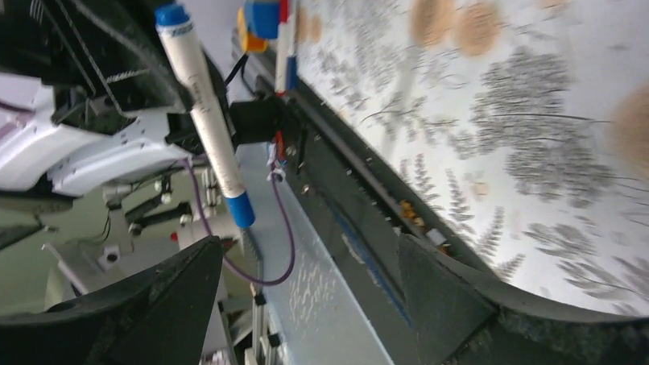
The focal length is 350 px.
Identify whether the blue cap at pixel 242,213 is left or right of the gripper in the image.
=> left
What is the projected distance from the fingertips to the marker at pixel 178,35 along the approach direction (m)? Number only.
=> 0.068
Give me the depth of the blue cap at pixel 242,213. [m] Number only.
=> 0.230
The marker at pixel 178,35 — left of the gripper or not? Return a boolean.
=> true
